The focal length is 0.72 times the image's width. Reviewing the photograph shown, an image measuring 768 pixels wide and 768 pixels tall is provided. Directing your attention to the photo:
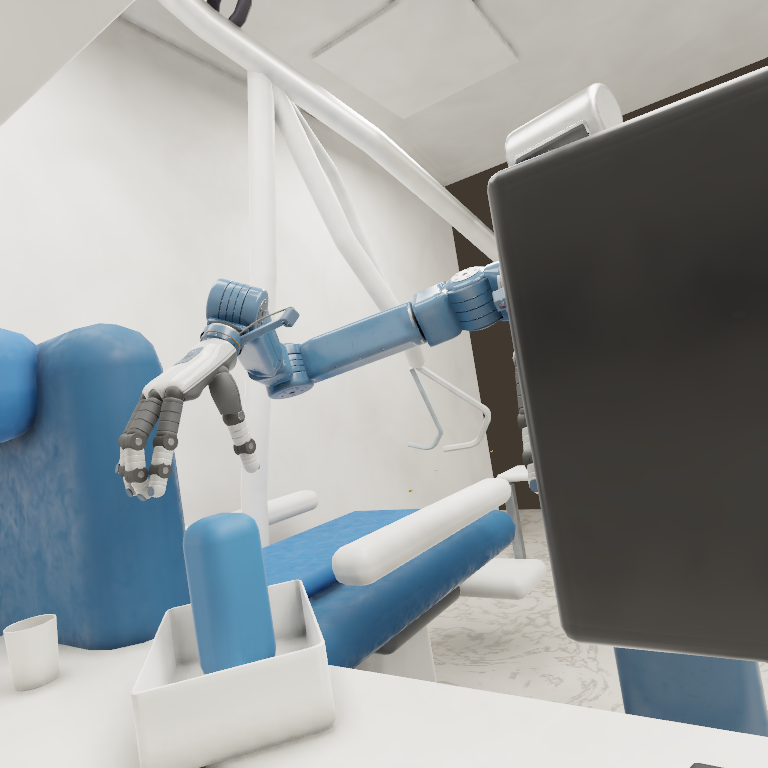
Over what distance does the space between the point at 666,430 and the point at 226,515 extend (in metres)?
0.59

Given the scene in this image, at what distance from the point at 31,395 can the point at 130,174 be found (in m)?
1.53

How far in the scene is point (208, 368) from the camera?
77.2 centimetres

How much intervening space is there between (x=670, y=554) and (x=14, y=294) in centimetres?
205.0

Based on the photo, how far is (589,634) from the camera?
35.4 centimetres

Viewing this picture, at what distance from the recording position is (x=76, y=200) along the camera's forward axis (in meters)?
2.03

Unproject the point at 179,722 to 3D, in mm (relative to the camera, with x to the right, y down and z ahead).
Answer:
(-207, 342, 565)

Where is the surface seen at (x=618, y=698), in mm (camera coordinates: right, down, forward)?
(896, 1201, 2133)

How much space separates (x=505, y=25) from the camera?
2.75m

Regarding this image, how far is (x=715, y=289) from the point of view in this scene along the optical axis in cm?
30.6

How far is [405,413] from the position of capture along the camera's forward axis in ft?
11.93

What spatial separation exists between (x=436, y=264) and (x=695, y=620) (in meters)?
4.17

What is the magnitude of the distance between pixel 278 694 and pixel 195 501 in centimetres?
177.9

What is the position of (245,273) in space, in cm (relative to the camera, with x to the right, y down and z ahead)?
(-66.0, -52.6, 266.1)

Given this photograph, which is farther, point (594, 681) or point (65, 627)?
point (594, 681)

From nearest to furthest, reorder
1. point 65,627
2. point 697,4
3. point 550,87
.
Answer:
point 65,627, point 697,4, point 550,87

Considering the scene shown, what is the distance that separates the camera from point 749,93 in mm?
293

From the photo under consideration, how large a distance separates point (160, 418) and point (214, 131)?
2341 millimetres

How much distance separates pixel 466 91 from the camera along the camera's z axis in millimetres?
3290

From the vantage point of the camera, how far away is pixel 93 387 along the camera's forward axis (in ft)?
3.20

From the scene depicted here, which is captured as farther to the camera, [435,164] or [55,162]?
[435,164]

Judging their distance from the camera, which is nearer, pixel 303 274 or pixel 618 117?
pixel 618 117

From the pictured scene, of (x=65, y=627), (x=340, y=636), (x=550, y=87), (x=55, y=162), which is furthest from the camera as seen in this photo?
(x=550, y=87)
